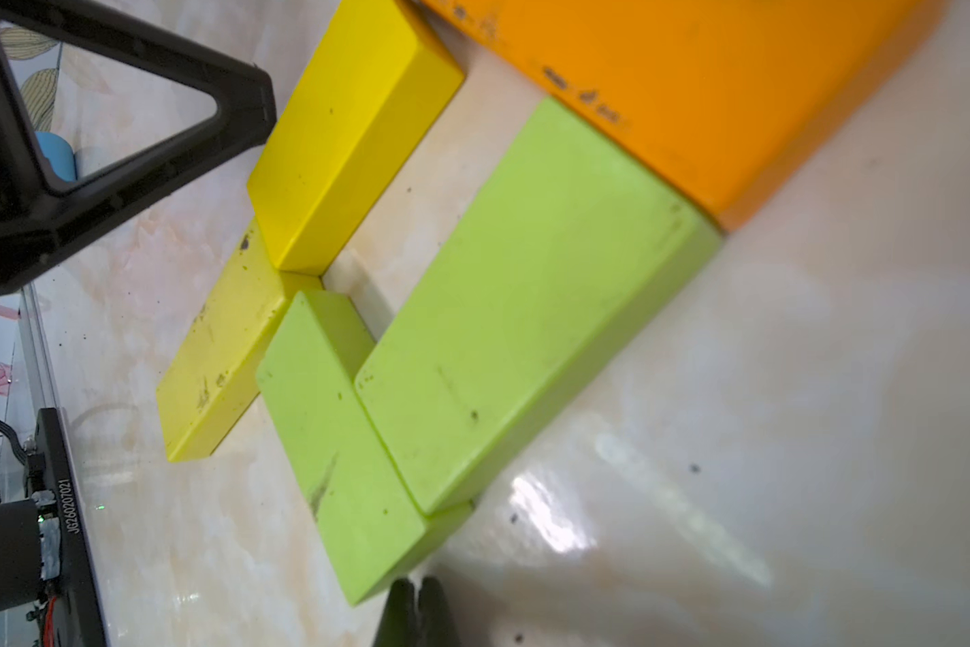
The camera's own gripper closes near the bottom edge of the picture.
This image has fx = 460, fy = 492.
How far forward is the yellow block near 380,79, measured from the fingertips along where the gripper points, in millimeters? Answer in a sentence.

In the pointing direction, the distance still to close between the jaws and the yellow block near 380,79 is 43 millimeters.

